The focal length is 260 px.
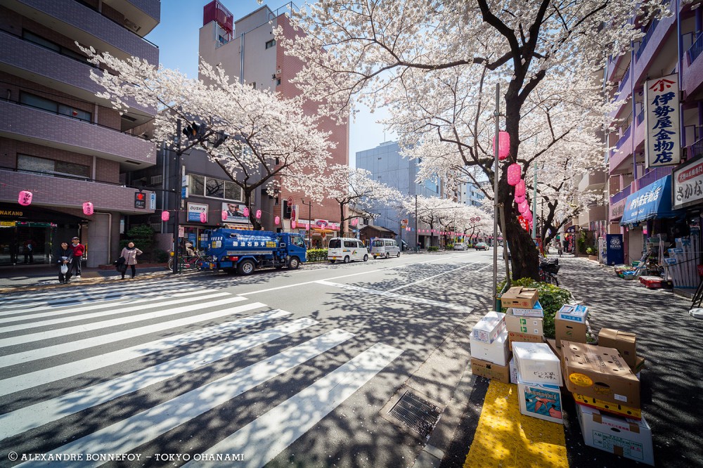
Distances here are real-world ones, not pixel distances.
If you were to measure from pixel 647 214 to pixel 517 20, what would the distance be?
947cm

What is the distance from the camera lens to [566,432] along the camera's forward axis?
247cm

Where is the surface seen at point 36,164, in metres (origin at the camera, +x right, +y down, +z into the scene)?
(-17.08, -3.79, 14.00)

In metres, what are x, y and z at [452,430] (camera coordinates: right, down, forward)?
(1.00, 1.96, 2.57)

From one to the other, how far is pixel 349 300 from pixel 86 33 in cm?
2100

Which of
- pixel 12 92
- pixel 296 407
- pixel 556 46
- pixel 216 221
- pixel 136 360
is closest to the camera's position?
pixel 296 407

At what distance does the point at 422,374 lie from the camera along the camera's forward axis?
3.59 m

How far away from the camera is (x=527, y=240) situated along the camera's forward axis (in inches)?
293

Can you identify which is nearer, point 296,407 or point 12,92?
point 296,407

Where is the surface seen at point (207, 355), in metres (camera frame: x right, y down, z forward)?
(-2.25, 1.90, 4.03)

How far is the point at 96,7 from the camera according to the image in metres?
16.0

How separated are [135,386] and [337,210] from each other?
31.9m

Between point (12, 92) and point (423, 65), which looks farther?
point (12, 92)

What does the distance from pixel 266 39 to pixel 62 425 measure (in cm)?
3781

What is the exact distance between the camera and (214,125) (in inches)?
640

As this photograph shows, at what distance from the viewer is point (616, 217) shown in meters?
17.2

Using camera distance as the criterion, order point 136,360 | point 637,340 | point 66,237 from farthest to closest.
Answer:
point 66,237
point 637,340
point 136,360

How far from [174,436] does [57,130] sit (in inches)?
758

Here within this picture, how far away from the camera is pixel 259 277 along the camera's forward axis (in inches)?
490

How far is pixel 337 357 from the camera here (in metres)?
4.04

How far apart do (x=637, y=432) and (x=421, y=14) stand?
911 centimetres

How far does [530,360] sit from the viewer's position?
280 centimetres
